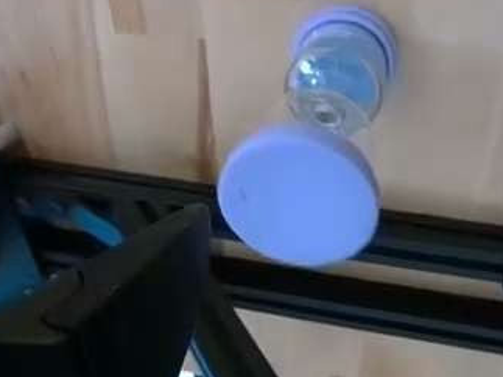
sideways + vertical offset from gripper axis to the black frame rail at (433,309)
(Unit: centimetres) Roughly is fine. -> Right 5 centimeters / down 12 centimeters.
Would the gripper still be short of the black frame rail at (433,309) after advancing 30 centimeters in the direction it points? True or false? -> False.
